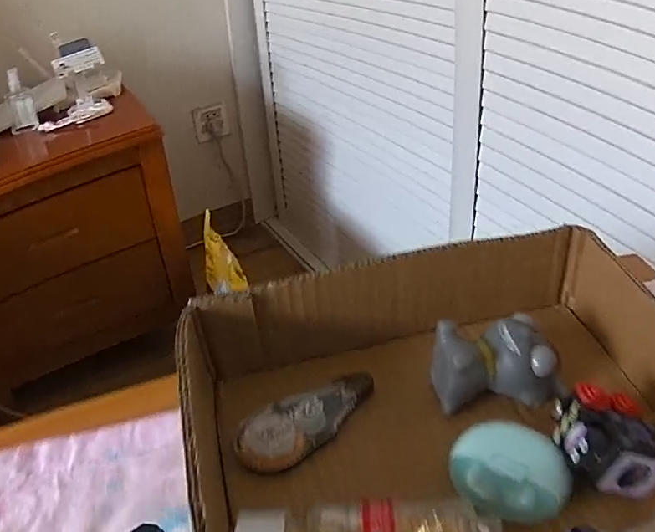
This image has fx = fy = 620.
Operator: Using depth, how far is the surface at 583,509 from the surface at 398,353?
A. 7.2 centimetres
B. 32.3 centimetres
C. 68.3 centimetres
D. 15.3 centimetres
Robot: D. 15.3 centimetres
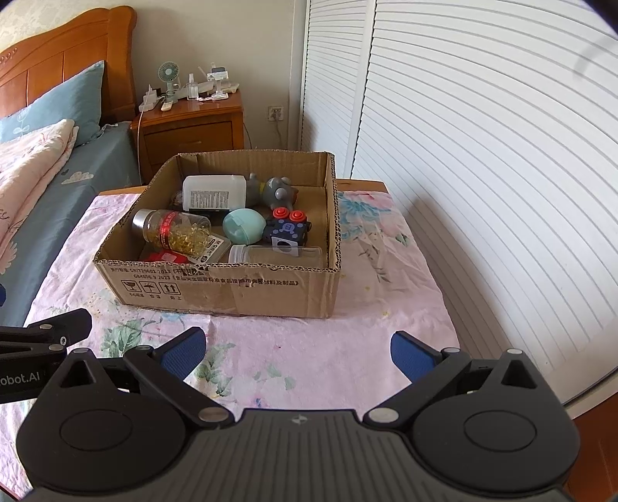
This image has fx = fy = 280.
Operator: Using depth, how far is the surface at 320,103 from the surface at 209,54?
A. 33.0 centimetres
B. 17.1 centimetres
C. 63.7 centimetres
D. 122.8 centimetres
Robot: C. 63.7 centimetres
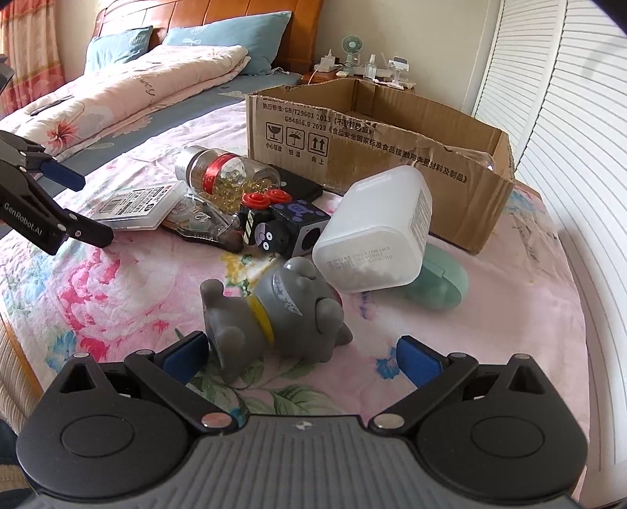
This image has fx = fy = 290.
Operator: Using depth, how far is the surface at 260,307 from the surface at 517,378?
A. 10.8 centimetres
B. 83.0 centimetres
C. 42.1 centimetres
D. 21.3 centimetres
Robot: A. 10.8 centimetres
